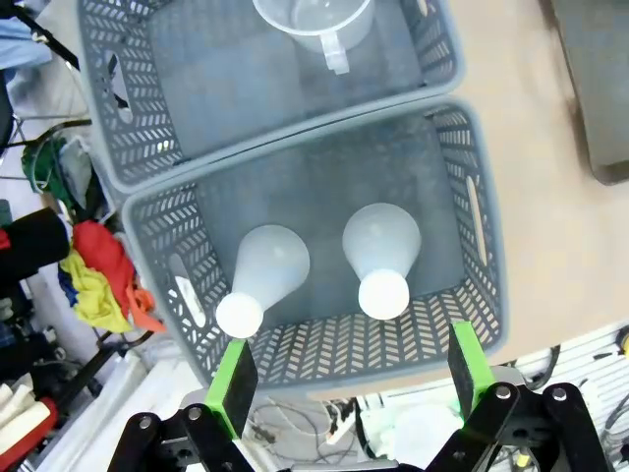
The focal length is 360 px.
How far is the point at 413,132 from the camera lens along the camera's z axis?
35.0 centimetres

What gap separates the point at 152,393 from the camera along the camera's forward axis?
142.5 centimetres

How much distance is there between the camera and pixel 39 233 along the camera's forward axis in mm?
1038

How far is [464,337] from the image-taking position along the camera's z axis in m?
0.120

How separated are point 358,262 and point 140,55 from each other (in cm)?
33.2

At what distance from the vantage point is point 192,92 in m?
0.368

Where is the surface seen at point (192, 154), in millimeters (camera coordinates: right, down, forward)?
(-145, -101, 391)

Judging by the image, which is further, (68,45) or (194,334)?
(68,45)

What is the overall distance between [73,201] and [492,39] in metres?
1.613

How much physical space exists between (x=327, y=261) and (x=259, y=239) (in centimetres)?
8.4

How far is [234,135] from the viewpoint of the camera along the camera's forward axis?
1.237 feet

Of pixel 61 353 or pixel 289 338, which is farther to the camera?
pixel 61 353

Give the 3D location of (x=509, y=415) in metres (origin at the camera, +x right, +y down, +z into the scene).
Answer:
(0.053, 0.048, 0.080)

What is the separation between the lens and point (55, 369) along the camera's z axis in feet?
6.104

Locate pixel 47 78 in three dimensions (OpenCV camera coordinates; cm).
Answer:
(-136.8, -83.0, 130.2)

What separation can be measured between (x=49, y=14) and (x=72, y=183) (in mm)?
973

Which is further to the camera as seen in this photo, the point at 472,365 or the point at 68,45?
the point at 68,45

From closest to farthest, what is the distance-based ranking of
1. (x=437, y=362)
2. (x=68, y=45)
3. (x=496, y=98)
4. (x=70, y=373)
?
1. (x=437, y=362)
2. (x=496, y=98)
3. (x=68, y=45)
4. (x=70, y=373)

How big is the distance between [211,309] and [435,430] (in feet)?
1.595

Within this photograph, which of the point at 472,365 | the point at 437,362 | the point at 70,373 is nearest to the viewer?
the point at 472,365

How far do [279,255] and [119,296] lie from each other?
1215 mm

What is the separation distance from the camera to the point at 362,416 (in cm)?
65.9

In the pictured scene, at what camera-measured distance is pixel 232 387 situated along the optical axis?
11.2 centimetres
